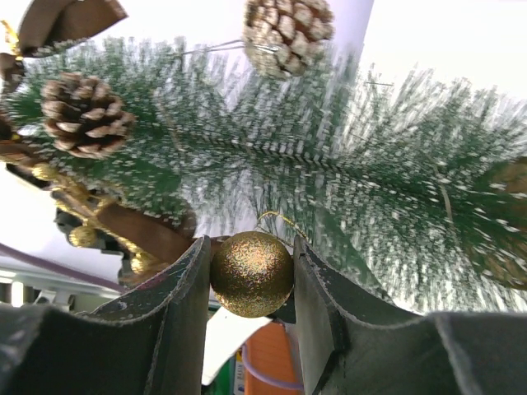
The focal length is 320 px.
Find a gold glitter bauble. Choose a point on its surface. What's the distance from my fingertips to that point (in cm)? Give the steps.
Where the fingertips would meet: pixel (255, 244), depth ≈ 14.9 cm
Gold glitter bauble: pixel (251, 267), depth ≈ 12.6 cm
Forward = object depth - fingertip depth = 12.6 - 14.9 = -2.3 cm
Right of the fingertips ≈ -0.1 cm
Down from the fingertips ≈ 0.6 cm
Distance = √(forward² + right² + down²) = √((-2.3)² + (-0.1)² + 0.6²) = 2.4 cm
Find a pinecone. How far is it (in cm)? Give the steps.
Location: (293, 28)
Opposite edges: (244, 39), (326, 39)
Size in the image = 326 - 244 = 82 px
Real size ≈ 3.9 cm
Depth = focal length × real size / size in the image = 320 × 3.9 / 82 = 15.2 cm
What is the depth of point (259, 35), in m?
0.15
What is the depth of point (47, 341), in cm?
3.4
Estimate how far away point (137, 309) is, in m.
0.07
